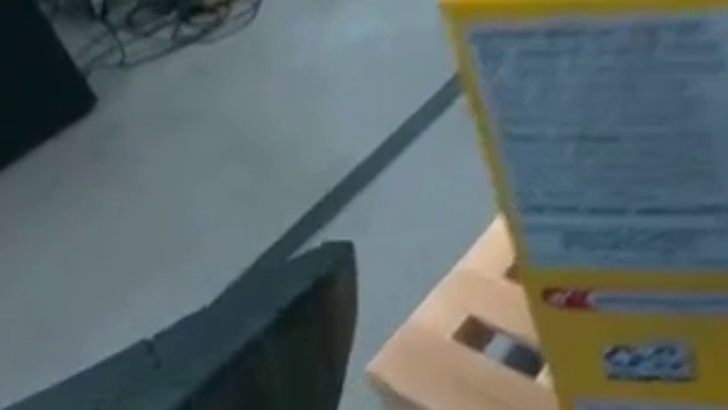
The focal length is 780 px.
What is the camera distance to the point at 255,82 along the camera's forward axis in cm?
242.0

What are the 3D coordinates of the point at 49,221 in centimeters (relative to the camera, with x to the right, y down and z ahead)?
(-80.5, 3.7, 223.5)

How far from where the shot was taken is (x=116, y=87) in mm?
2649

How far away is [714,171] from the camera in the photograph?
11.0cm

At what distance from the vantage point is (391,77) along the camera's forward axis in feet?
7.234

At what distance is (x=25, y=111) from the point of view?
245.9cm

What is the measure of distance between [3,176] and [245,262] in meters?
0.981

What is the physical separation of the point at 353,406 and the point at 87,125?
144.5 centimetres

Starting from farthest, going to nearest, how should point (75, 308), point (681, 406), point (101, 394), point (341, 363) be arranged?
point (75, 308) > point (681, 406) > point (341, 363) > point (101, 394)

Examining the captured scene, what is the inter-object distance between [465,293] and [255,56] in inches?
93.84

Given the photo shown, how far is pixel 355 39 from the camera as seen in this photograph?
7.934 ft

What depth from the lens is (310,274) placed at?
97 mm

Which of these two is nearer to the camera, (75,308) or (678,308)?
(678,308)

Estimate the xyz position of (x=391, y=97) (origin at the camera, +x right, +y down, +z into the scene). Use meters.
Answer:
(0.080, -0.296, 2.147)

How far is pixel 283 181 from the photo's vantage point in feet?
6.694

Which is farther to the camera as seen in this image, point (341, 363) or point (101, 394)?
point (341, 363)

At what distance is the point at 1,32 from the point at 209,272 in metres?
1.004
